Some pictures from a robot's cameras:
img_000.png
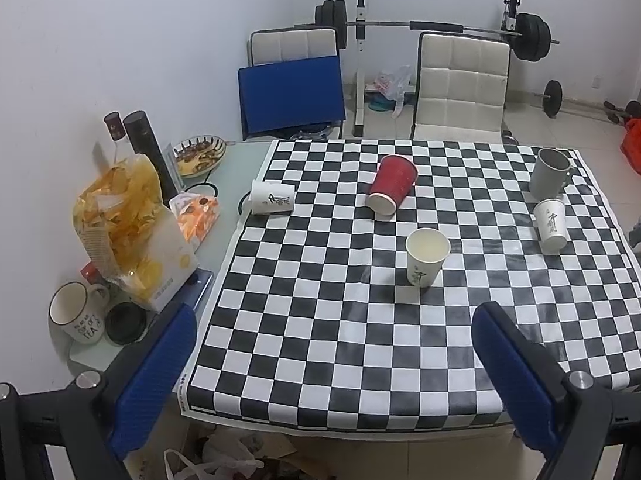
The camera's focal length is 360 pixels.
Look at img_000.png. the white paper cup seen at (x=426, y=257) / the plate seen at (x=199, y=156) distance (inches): 25.8
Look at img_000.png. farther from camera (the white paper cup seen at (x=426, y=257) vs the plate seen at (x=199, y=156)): plate
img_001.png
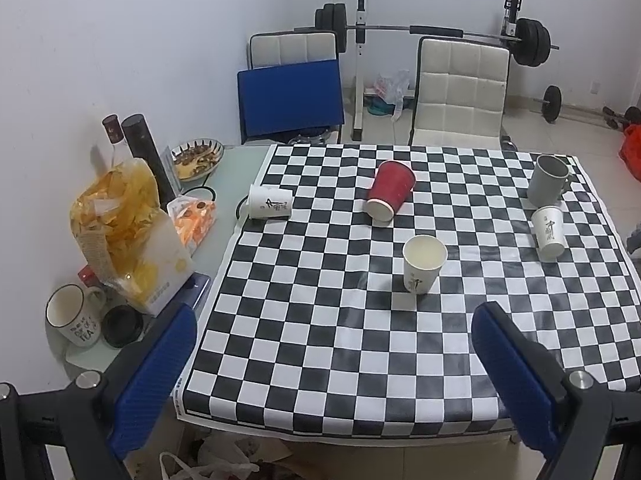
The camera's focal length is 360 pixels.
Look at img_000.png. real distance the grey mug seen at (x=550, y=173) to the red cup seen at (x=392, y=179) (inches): 14.4
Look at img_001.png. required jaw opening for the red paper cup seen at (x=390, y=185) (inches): 3.0
